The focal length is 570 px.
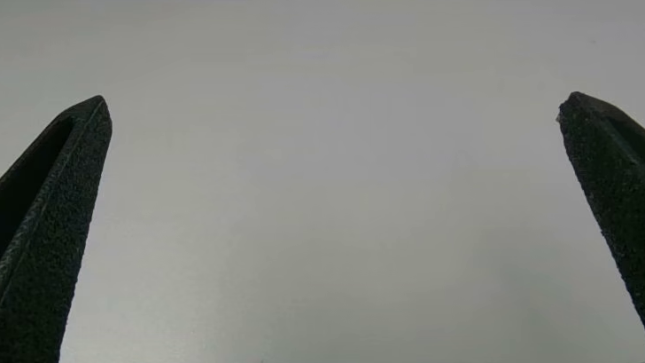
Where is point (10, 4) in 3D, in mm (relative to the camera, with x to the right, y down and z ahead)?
(-232, -130, 402)

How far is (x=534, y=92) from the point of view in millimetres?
327

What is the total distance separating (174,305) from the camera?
0.23m

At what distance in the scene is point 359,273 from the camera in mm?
244

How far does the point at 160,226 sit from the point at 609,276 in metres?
0.19

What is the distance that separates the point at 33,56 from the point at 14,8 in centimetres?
7.2

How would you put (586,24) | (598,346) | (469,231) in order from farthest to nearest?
(586,24) → (469,231) → (598,346)

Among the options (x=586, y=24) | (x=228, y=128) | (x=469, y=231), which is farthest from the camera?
(x=586, y=24)

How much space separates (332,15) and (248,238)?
0.19 m

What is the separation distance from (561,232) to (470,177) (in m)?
0.05

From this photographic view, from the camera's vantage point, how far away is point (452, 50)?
1.174 feet

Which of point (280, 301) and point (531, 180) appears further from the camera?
point (531, 180)

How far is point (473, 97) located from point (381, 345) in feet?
0.53

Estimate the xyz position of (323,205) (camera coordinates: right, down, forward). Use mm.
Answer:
(0, 11, 270)

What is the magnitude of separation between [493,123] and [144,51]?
21.9 centimetres

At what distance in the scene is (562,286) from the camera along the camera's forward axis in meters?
0.24

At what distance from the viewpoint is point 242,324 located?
229 millimetres

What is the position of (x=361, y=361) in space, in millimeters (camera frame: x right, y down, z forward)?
(14, 66, 218)

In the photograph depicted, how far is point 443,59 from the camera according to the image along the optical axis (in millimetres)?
350

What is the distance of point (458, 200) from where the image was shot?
0.893 feet

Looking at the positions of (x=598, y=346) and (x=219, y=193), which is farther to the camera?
(x=219, y=193)

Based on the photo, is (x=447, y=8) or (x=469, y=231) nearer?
(x=469, y=231)

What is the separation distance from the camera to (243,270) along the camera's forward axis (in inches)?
9.67
